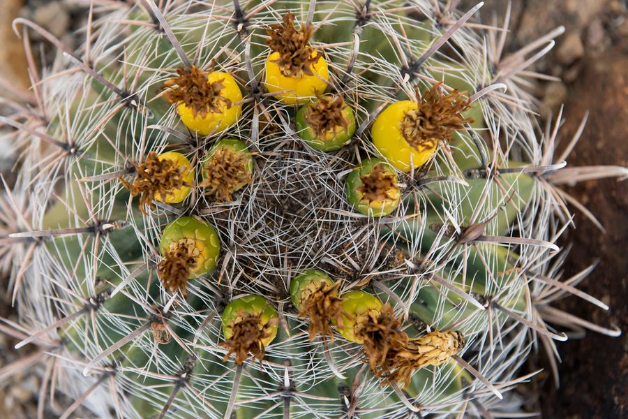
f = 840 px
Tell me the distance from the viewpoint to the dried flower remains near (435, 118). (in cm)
About 36.3 cm
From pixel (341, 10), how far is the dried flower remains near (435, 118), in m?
About 0.100 m
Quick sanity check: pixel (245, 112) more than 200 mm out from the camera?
Yep
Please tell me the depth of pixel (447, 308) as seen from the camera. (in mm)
About 421 mm
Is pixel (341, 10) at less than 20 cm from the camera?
Nope
